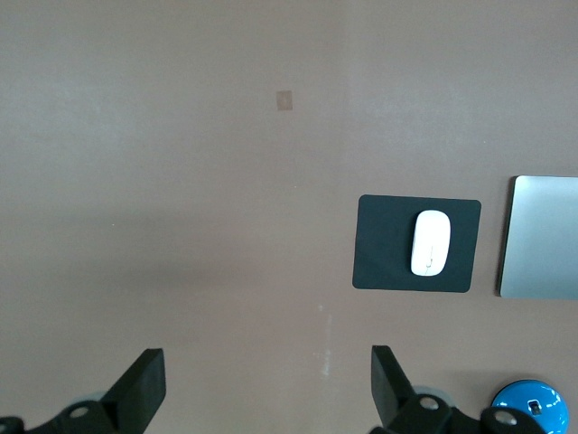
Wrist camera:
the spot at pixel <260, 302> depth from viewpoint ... 60 cm
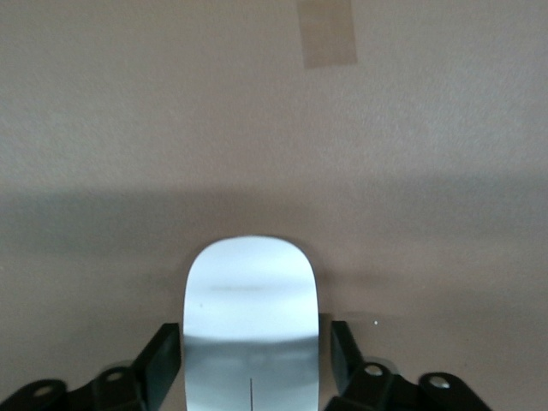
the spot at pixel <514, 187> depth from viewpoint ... 15 cm
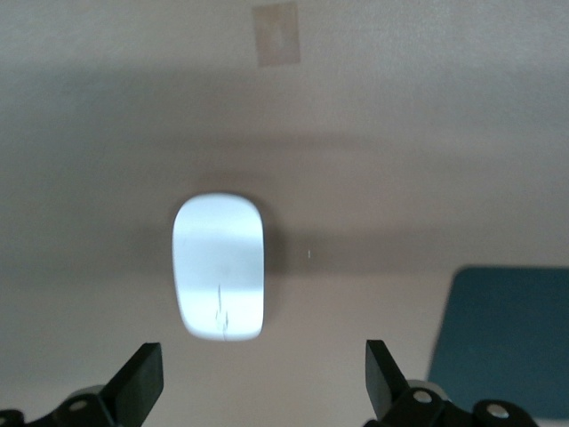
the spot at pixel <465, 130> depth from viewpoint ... 20 cm
